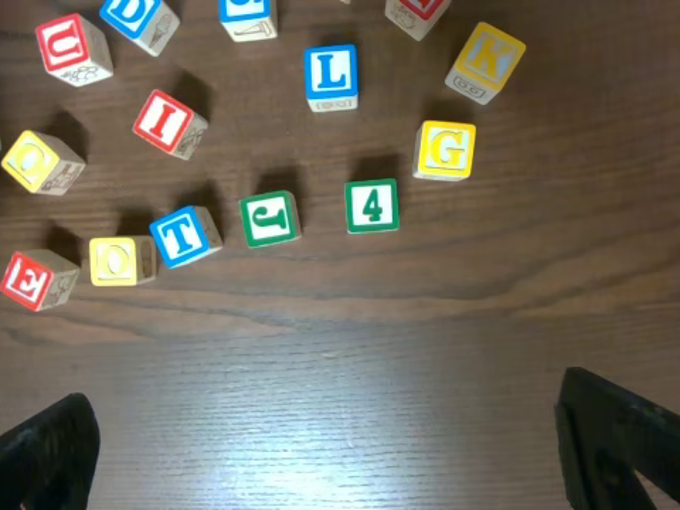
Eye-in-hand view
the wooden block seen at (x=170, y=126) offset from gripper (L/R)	3.4 inches left.
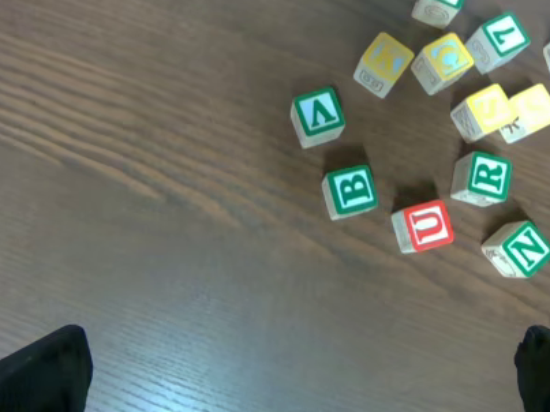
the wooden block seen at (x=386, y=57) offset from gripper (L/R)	2.4 inches right.
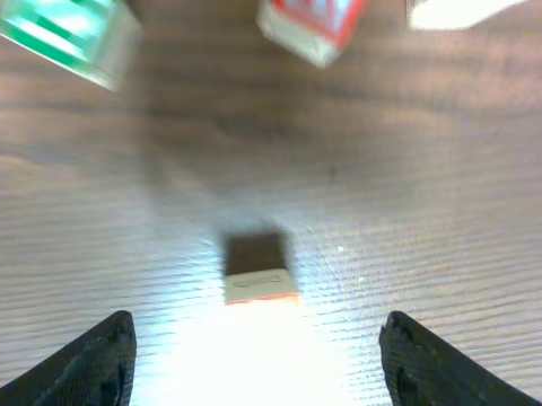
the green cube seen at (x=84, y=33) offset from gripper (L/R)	2.1 inches left.
